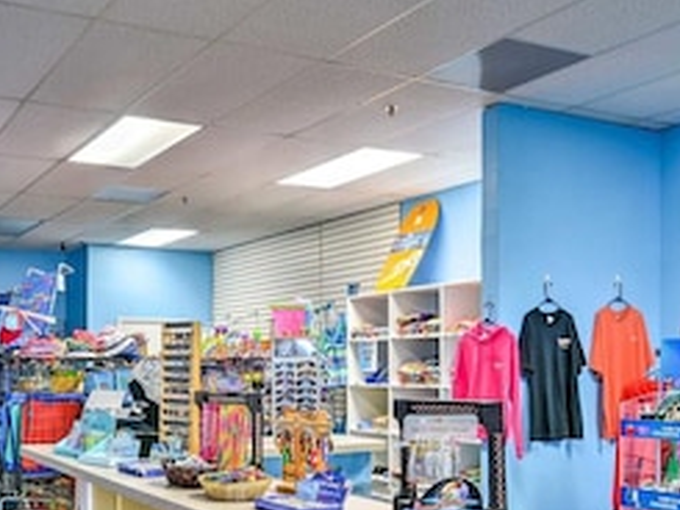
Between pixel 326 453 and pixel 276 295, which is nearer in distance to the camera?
pixel 326 453

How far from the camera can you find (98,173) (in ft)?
21.0

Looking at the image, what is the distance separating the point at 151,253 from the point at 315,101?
5815 mm

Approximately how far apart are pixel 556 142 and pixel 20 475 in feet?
14.4

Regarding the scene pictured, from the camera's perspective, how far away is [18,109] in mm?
4799

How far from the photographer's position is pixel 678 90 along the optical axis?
5490 mm

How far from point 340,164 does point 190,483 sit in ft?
14.1

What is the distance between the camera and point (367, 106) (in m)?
5.30

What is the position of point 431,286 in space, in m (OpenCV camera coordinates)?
(0.66, 0.29, 6.59)

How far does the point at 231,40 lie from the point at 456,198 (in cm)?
380

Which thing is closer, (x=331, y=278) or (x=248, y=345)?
(x=248, y=345)

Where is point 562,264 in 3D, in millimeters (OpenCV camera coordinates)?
(1394, 114, 5740)

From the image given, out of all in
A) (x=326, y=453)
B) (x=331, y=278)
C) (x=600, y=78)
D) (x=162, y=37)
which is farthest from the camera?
(x=331, y=278)

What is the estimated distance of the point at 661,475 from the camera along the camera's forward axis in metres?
1.65

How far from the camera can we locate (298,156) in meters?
6.31

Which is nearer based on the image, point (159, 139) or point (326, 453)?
point (326, 453)

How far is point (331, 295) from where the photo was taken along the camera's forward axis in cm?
874

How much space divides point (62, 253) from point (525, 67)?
7.27 metres

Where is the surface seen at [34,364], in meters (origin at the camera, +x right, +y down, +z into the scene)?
(-2.38, 0.84, 5.66)

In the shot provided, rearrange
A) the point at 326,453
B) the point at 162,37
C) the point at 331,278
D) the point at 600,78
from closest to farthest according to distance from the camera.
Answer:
the point at 326,453, the point at 162,37, the point at 600,78, the point at 331,278

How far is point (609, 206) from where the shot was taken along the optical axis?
237 inches

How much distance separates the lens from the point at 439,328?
664 centimetres

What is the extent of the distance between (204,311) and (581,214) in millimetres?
6004
